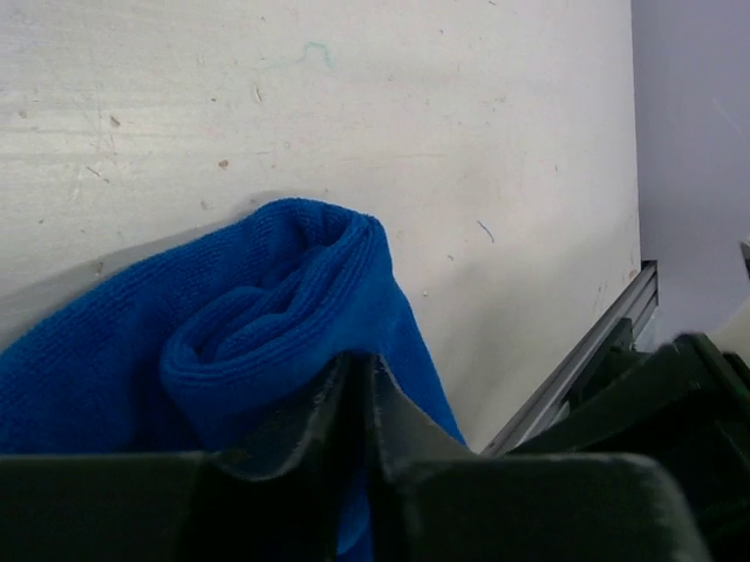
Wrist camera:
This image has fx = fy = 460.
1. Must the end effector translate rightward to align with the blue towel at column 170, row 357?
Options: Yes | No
No
